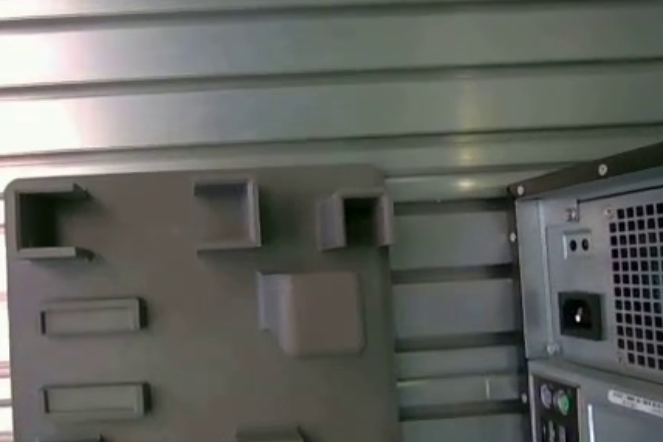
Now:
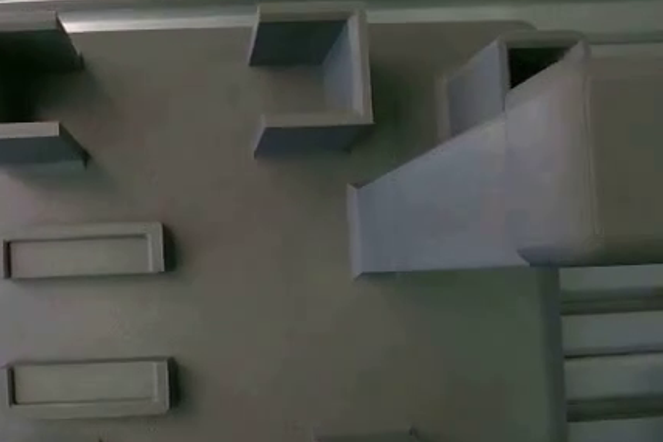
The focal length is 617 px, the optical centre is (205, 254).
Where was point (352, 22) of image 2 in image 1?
[249, 185]
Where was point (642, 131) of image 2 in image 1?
[315, 307]
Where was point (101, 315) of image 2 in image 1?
[101, 356]
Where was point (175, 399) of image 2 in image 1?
[148, 408]
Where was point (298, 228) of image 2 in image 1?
[225, 300]
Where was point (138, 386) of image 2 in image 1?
[125, 401]
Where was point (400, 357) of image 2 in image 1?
[291, 381]
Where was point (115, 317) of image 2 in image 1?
[110, 357]
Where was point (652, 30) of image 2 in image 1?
[458, 167]
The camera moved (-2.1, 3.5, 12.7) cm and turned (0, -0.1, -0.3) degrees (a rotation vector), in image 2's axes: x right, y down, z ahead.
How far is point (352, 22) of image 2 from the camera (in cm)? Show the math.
Same point in image 1: (249, 185)
Lens distortion: small
Without the rotation = (249, 185) rotated by (0, 0.1, 0.3) degrees = (250, 185)
Disparity in y = 185 - 22 = 163 px
Pixels from centre = 185 - 254 = -69 px
Depth = (focal length * move down - pixels from centre * move ahead) / disparity = (617 * 3.5 - (-69) * 12.7) / 163 = (2159.5 - (-876.3)) / 163 = 3035.8 / 163 = 18.6 cm
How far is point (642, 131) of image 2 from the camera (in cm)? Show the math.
Same point in image 1: (315, 307)
Lens distortion: too large to triangulate
Depth ≈ 8.2 cm
